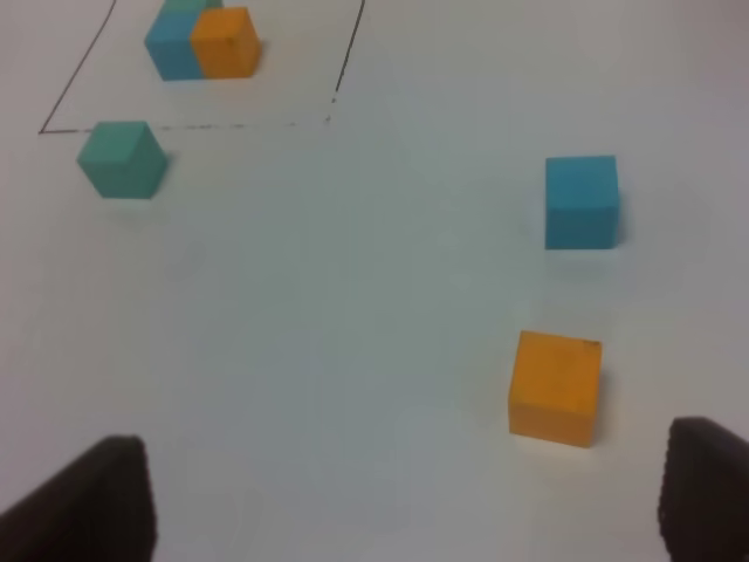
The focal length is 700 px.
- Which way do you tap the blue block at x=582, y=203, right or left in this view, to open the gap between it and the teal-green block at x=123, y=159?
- Right.
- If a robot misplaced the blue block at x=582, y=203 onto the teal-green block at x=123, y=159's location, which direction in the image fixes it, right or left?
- Right.
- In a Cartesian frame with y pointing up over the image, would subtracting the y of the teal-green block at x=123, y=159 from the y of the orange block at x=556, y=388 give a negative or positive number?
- Negative.
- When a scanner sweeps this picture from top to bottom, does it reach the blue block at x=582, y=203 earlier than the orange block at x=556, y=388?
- Yes.
